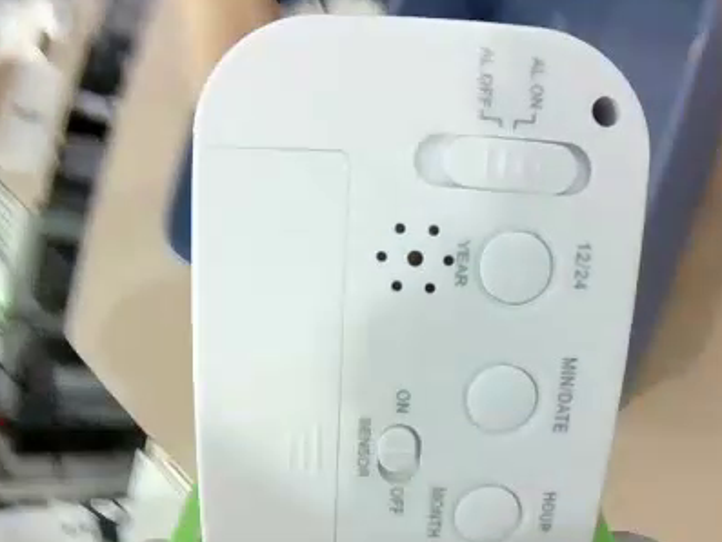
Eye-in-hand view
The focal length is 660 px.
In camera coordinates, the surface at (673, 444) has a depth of 33.7 cm.
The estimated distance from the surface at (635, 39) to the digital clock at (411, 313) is 35.5 cm.
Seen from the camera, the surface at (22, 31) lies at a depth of 188.3 cm.
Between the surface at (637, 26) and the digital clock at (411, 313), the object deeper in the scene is the surface at (637, 26).
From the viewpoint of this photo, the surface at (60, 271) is 188.1 cm away.
